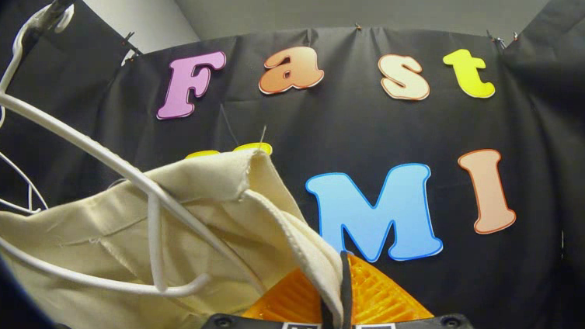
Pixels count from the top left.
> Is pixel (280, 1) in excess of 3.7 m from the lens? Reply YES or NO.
NO
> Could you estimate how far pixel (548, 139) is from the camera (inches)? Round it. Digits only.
19
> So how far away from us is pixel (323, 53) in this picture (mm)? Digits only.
811
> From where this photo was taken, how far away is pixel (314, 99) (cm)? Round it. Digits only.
75
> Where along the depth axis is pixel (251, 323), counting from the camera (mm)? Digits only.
72
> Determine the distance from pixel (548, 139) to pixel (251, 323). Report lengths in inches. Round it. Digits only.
38
